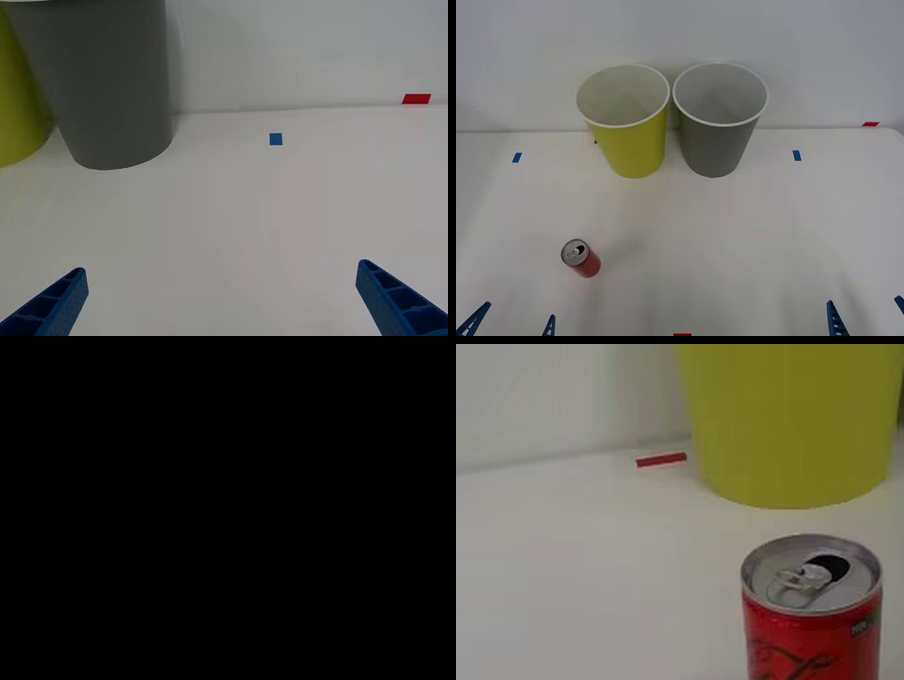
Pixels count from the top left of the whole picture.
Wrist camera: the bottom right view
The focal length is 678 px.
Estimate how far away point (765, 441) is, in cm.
48.9
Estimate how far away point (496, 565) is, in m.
0.486
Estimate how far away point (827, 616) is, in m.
0.233
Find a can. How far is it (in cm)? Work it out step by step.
Position in the image: (809, 667)
Edges: (747, 669), (878, 669)
Span in pixels = 878 - 747 = 131 px
Physical span ≈ 5.0 cm
Distance = focal length * physical span / span in pixels = 678 * 5.0 / 131 = 25.9 cm
